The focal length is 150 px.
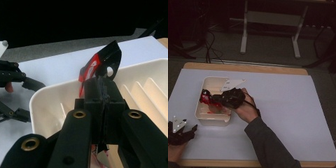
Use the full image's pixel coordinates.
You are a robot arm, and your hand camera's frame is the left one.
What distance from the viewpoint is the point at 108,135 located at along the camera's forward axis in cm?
8.3

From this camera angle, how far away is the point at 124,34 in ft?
4.688

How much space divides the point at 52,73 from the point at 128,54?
19.8 cm

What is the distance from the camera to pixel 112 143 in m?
0.084

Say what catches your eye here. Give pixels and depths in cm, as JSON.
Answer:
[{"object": "red-and-black packet", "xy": [101, 61], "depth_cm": 13.0}]

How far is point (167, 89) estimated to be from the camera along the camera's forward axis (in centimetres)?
26.5

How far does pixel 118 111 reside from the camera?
80 mm

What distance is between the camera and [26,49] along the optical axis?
3.944ft

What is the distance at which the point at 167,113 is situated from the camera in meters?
0.234

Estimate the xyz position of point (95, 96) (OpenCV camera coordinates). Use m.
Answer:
(0.006, 0.007, 0.085)

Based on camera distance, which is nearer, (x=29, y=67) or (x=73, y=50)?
(x=29, y=67)

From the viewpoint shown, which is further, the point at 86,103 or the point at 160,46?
the point at 160,46

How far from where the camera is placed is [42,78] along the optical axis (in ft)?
1.099

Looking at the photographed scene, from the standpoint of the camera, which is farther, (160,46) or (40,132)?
(160,46)

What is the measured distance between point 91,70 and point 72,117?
0.068 metres

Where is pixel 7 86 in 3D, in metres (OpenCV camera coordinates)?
(-0.136, 0.004, 0.268)

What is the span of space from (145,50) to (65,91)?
289 mm

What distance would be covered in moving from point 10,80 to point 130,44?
1.058 ft
